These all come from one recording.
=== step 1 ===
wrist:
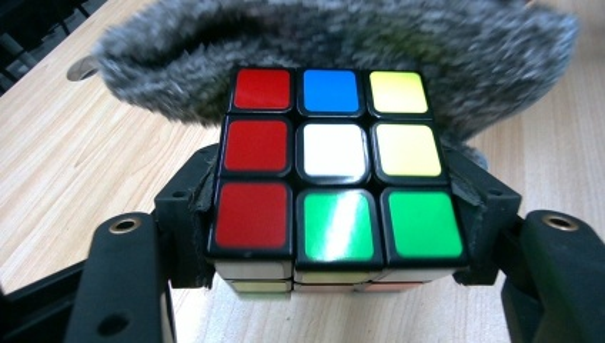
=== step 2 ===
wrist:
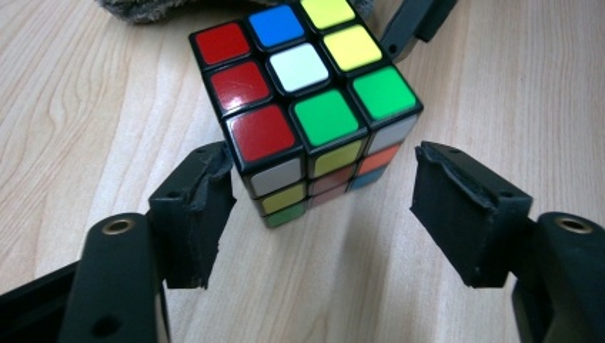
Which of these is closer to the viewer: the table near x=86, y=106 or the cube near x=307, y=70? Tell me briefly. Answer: The cube, it seems.
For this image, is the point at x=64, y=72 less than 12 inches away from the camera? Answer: Yes
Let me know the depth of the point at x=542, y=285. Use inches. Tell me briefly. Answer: Looks like 2.4 inches.
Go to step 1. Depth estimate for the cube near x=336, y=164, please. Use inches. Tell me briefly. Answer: 3.2 inches.
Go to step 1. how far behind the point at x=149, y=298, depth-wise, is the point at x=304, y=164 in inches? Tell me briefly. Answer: Roughly 1.1 inches.
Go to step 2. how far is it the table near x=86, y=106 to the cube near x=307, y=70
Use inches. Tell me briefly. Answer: About 5.4 inches, straight-line.
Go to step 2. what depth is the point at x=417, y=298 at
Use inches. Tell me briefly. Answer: 4.8 inches or so.
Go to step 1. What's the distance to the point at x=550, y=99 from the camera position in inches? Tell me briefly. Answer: Around 8.5 inches.
